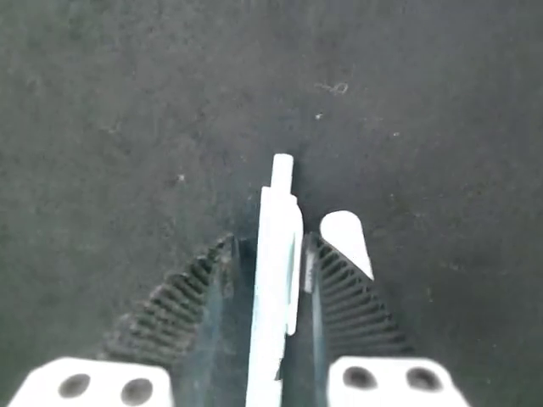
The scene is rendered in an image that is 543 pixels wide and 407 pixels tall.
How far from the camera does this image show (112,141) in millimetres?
119

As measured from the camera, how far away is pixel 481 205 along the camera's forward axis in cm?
12.5

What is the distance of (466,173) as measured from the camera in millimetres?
124

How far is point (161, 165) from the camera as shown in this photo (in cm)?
12.1

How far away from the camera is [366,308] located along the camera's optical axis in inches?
3.83

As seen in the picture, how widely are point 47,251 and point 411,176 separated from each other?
120 mm

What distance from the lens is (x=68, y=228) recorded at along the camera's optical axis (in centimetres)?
12.3

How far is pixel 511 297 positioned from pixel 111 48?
0.153 meters

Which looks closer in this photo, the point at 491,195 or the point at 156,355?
the point at 156,355

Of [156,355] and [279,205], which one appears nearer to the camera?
[156,355]

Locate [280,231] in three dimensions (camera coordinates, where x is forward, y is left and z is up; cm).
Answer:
(11.9, -0.1, -0.9)

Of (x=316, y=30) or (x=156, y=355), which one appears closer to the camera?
(x=156, y=355)

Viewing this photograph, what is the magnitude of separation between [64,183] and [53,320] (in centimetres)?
4.6

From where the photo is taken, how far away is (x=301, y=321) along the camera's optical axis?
12.7 centimetres

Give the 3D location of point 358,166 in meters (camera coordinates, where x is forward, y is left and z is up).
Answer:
(0.122, -0.026, 0.012)

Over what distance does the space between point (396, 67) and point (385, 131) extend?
2.0 cm

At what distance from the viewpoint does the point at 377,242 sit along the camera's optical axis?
0.416 feet

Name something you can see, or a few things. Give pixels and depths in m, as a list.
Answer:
- pale-blue plastic pen (276,280): 0.121 m
